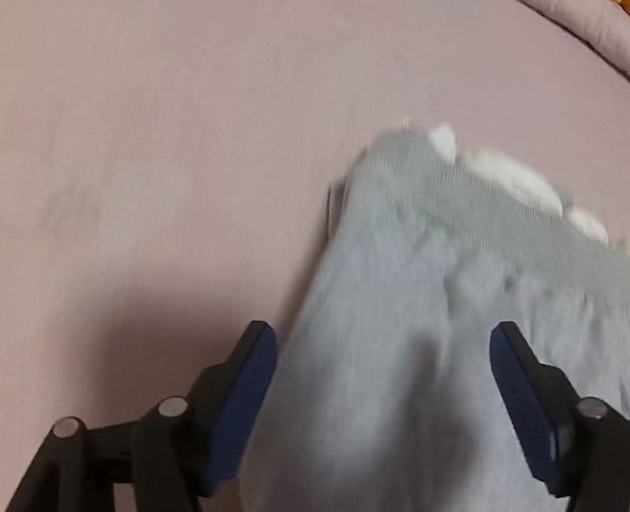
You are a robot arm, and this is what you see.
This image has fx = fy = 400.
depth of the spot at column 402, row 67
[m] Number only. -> 0.262
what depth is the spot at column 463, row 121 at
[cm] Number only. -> 25.2
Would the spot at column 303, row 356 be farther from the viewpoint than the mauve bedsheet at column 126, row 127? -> No
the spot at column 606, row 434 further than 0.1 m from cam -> No
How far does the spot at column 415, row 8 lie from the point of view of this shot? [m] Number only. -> 0.311
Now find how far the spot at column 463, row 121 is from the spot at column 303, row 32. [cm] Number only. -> 13.1
